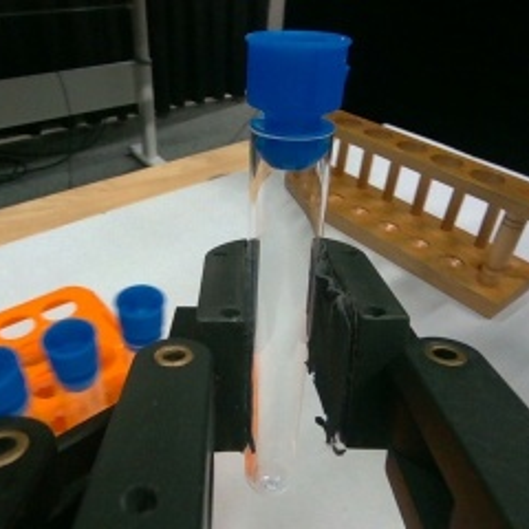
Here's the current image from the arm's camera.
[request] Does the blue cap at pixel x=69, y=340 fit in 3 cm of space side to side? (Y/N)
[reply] Y
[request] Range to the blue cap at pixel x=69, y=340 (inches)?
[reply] The distance between the lens and the blue cap at pixel x=69, y=340 is 5.6 in.
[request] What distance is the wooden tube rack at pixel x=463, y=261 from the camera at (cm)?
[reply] The depth of the wooden tube rack at pixel x=463, y=261 is 35.9 cm.
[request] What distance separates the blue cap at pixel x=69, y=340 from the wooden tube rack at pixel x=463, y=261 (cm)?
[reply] A straight line from the blue cap at pixel x=69, y=340 to the wooden tube rack at pixel x=463, y=261 would be 31.1 cm long.
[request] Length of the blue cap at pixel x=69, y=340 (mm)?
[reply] Taking its longest dimension, the blue cap at pixel x=69, y=340 measures about 21 mm.
